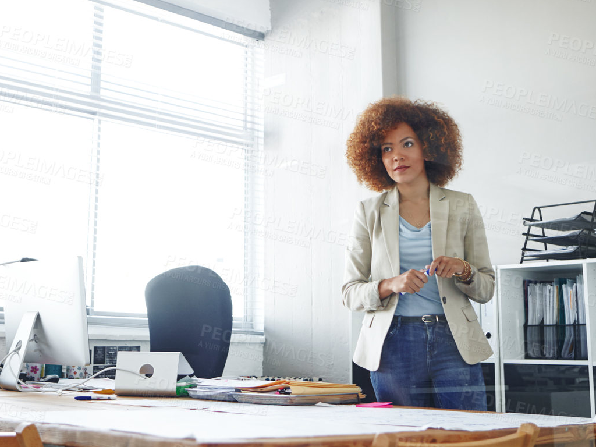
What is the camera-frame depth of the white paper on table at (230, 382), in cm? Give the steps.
Edge pixels: (197, 382), (273, 382)
Actual size parallel to the image plane ~ 22.6 cm
Size in the image = 273 - 197 = 76 px
Focal length ~ 760 px
Distance from the camera = focal length * actual size / size in the image = 760 * 22.6 / 76 = 226.0 cm
